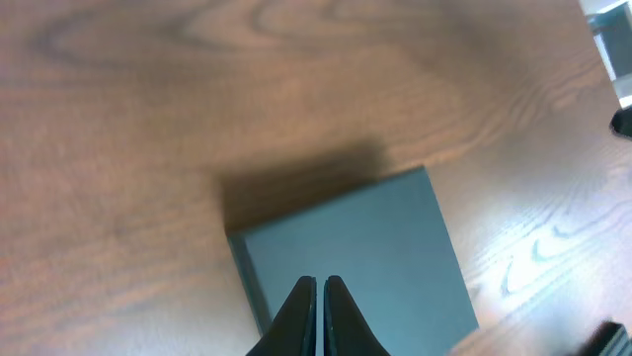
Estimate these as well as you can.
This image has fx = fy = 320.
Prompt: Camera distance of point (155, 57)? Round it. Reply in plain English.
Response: I'd say 32 centimeters.

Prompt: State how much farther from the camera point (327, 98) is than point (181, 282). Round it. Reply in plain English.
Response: 10 centimeters farther.

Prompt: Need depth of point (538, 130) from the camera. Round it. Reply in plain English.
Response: Somewhere near 58 centimeters.

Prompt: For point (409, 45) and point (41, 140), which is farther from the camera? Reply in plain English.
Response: Point (409, 45) is deeper.

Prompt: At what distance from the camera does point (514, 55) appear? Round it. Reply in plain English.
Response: 59 centimeters.

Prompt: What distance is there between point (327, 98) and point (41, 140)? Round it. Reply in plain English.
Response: ~29 centimeters

